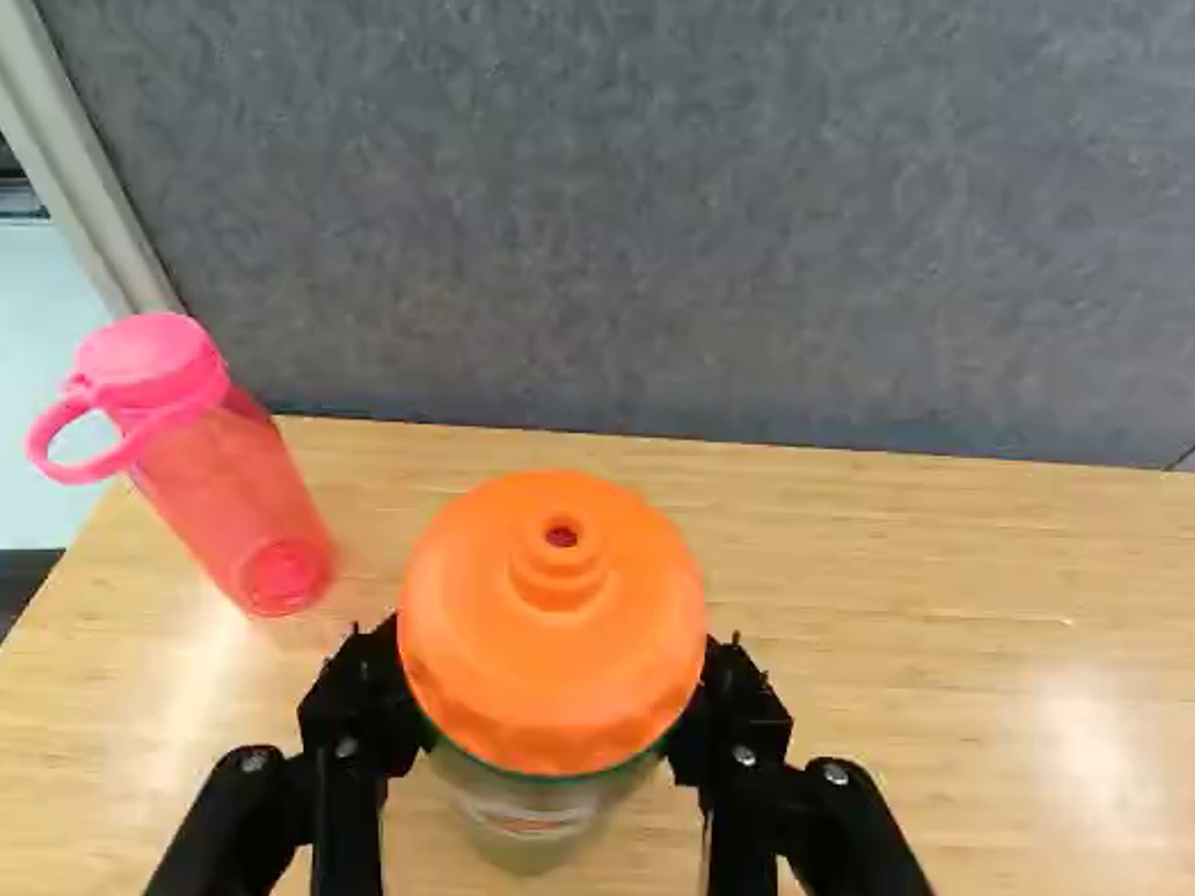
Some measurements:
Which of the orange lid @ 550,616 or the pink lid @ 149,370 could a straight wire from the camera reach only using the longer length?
The pink lid
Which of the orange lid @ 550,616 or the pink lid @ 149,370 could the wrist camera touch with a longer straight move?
The pink lid
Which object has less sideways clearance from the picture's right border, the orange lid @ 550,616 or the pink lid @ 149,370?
The orange lid
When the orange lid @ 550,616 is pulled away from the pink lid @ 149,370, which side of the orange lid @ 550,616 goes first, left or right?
Right
